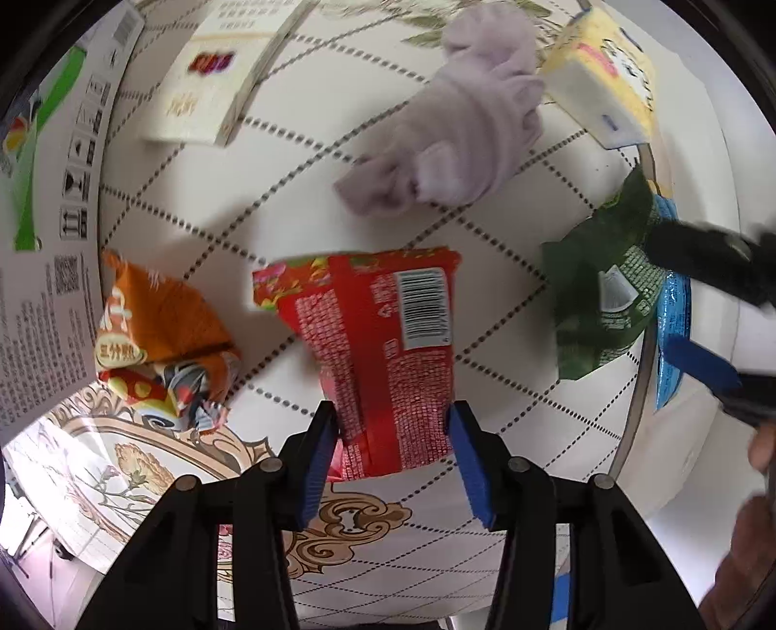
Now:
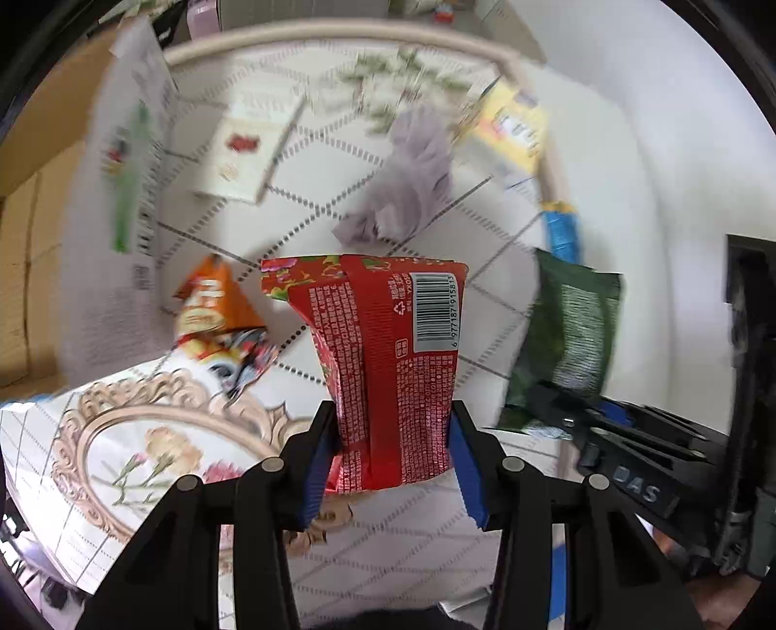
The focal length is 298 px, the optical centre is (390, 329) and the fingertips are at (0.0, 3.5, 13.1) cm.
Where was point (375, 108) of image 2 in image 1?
[418, 14]
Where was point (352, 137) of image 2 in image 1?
[382, 48]
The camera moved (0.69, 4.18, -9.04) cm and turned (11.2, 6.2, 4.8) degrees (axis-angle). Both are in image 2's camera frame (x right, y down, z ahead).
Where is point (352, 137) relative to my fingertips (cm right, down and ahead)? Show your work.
Match in image 1: (382, 48)
Lens distortion: too large to triangulate
Depth ≈ 21.1 cm
Right of the camera ≈ -3.2 cm
Down from the camera ≈ -16.2 cm
From the fingertips = (right, down, depth) - fingertips = (-3.2, -16.2, 21.1) - (0.0, 3.5, 13.1) = (-3.2, -19.7, 8.0) cm
Would the fingertips close on that exact spot? no
